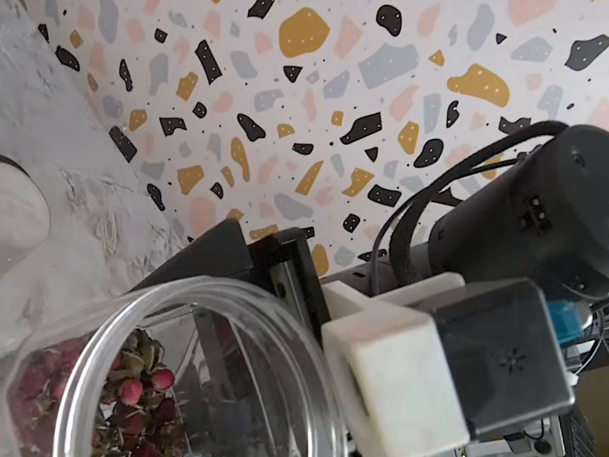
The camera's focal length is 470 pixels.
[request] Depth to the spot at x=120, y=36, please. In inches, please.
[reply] 27.7 in
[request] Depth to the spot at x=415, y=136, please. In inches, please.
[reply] 28.6 in
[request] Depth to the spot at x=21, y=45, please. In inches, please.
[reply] 24.5 in
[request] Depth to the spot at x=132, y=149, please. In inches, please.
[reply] 30.0 in
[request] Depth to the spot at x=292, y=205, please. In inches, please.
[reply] 30.4 in
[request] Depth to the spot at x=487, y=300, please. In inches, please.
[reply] 5.0 in
